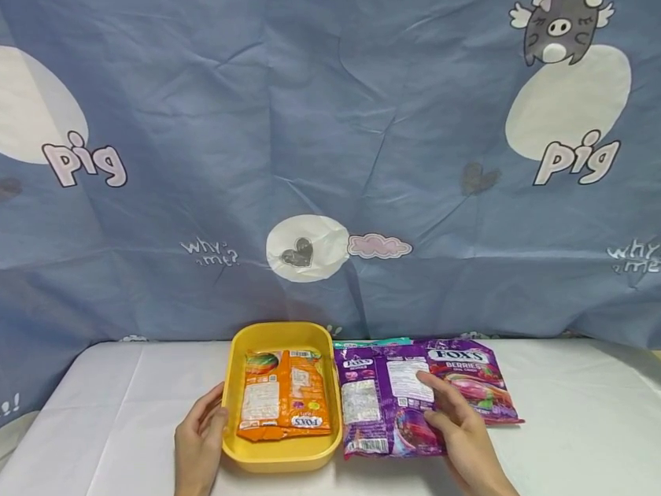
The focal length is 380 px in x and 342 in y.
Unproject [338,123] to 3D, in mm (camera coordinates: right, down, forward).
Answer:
(9, -156, 426)

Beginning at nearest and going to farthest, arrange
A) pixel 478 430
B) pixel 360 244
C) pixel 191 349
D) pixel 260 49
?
pixel 260 49
pixel 478 430
pixel 360 244
pixel 191 349

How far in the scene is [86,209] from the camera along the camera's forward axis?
477 millimetres

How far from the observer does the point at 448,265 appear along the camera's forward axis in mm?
591

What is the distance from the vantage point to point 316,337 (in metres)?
0.64

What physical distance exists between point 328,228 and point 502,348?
401 millimetres

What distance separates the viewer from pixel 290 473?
492mm

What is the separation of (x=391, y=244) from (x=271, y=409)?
31.8 centimetres

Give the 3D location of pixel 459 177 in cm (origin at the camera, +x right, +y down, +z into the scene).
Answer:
(16.1, -9.8, 48.9)

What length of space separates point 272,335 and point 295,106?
1.328 feet

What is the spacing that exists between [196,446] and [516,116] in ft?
1.87

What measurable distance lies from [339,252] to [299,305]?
0.421 feet

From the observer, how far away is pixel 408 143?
1.468 feet

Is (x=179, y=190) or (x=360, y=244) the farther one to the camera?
(x=360, y=244)

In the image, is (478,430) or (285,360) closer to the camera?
(478,430)

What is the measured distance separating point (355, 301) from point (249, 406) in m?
0.24

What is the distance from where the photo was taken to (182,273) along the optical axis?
1.837 ft

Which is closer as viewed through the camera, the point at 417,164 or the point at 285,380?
the point at 417,164

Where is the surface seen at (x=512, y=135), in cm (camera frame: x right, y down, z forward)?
(21.4, -14.8, 46.5)

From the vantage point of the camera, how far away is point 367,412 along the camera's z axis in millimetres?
482

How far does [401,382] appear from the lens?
51.2 centimetres

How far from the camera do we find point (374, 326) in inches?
26.43

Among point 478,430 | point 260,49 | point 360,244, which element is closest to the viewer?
point 260,49
